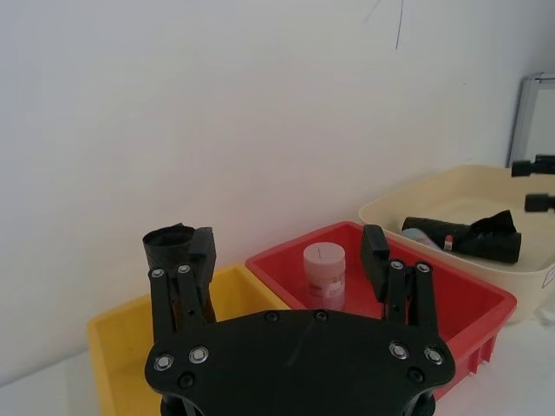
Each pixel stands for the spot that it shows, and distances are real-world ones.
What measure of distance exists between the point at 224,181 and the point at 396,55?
13.78 inches

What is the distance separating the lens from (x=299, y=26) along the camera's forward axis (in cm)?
42.4

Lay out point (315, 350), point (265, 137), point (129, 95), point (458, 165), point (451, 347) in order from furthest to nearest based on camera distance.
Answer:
1. point (458, 165)
2. point (265, 137)
3. point (129, 95)
4. point (451, 347)
5. point (315, 350)

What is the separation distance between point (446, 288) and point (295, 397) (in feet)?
1.186

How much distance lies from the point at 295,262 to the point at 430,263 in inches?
6.88

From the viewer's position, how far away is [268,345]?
0.109 metres

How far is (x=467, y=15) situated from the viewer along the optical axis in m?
0.613

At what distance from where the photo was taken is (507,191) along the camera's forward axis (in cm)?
67.1

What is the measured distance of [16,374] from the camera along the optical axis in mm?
367

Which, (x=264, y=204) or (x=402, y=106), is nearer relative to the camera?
(x=264, y=204)

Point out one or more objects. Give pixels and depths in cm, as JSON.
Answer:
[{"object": "garbage bag", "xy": [464, 235], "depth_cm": 52.8}]

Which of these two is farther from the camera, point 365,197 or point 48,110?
point 365,197

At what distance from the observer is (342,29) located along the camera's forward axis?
1.519ft

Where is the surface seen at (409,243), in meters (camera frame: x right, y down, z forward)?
(0.176, 0.046, 0.451)

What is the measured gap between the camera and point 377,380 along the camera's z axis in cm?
9.8

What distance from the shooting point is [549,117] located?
2.594 ft

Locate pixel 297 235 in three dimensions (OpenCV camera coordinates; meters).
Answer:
(0.033, 0.041, 0.534)

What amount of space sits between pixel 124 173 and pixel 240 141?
14.5 centimetres
